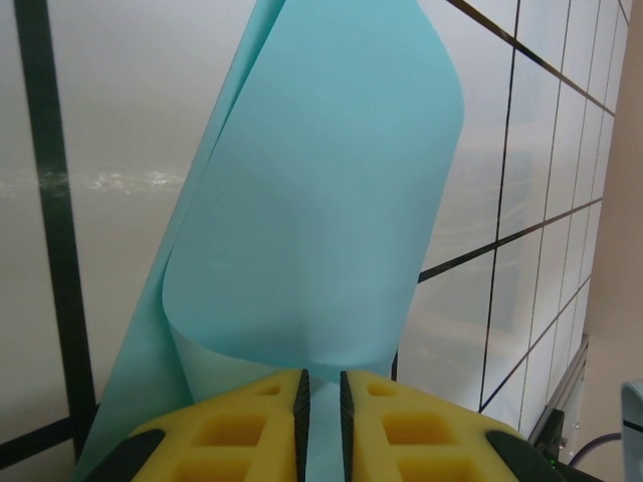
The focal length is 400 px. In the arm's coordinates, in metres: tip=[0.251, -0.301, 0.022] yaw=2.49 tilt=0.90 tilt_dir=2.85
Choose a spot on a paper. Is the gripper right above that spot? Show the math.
Paper: at (286, 266)
Where the gripper would land: (273, 364)
Error right in the image ≈ 0.004 m
Error up in the image ≈ 0.026 m
Image right, in the arm's axes = (cos(yaw), sin(yaw)) = (cos(2.49), sin(2.49)) = (-0.795, 0.606)
Image up, in the arm's axes = (-sin(yaw), cos(yaw)) = (-0.606, -0.795)
Move = error right × image right + error up × image up = 0.004 × (-0.795, 0.606) + 0.026 × (-0.606, -0.795) = (-0.019, -0.018) m
Target = tip + move = (0.251, -0.301) + (-0.019, -0.018) = (0.232, -0.319) m
Length of the move = √((-0.019)² + (-0.018)²) = 0.026 m
Lined up (within 0.02 m)? 0.026 ≥ 0.02, so no
